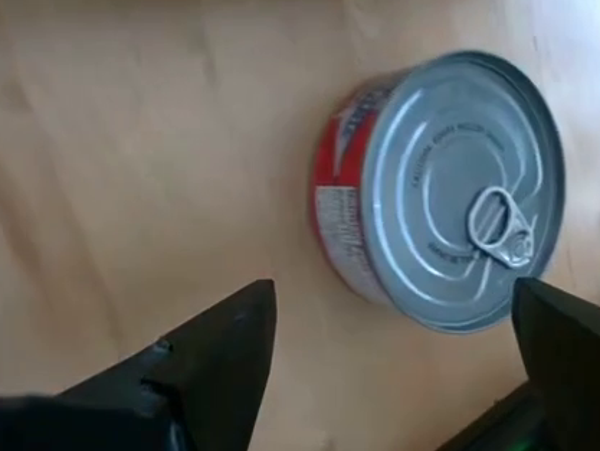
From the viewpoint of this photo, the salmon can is 14.0 centimetres away.
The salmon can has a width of 8.8 centimetres.
